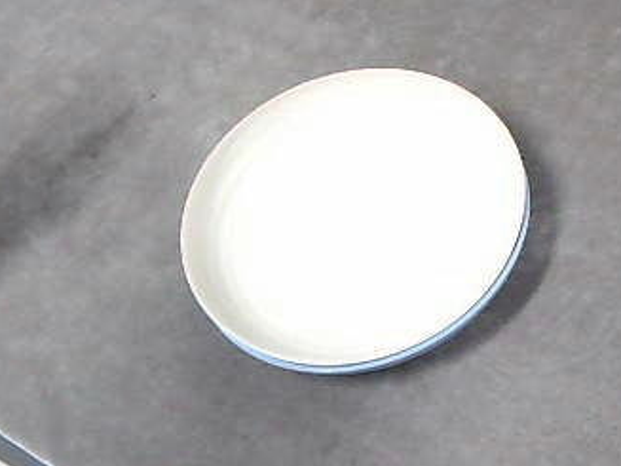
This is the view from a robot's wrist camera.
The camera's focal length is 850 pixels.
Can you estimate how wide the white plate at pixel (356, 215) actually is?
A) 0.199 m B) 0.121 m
A
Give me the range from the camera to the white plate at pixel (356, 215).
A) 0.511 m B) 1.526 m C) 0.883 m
A
